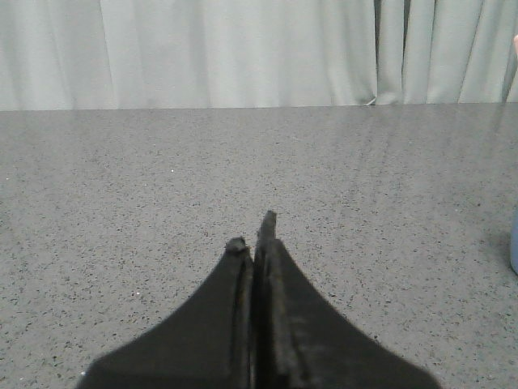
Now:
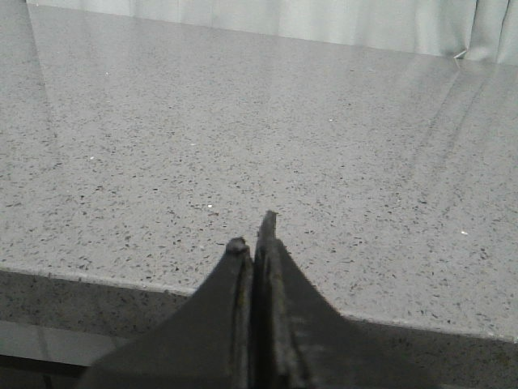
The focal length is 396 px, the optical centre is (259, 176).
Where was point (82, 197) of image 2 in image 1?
[54, 358]
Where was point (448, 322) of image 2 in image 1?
out of view
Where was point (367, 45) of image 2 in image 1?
[291, 105]
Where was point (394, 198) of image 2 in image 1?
hidden
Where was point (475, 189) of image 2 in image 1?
[374, 269]
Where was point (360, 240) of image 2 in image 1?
hidden
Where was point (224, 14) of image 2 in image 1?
[158, 96]
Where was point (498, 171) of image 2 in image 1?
[394, 244]
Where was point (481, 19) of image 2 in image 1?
[383, 71]
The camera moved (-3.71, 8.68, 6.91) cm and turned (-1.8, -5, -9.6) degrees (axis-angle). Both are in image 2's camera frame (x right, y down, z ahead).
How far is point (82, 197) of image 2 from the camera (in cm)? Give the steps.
Match in image 1: (54, 358)
Lens distortion: small
Without the rotation = (54, 358) rotated by (1.8, 5, 9.6) degrees = (74, 304)
Shift in y = 304 − 197 = 107 px
Pixels from centre = 304 − 176 = 128 px
Depth = (focal length × move down − pixels from centre × move ahead) ÷ shift = (396 × 8.68 − 128 × 6.91) ÷ 107 = (3437.28 − 884.48) ÷ 107 = 2552.8 ÷ 107 = 23.9 cm
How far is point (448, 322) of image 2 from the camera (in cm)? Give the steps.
Match in image 1: out of view, so can't triangulate
Depth by eye ≈ 18.6 cm
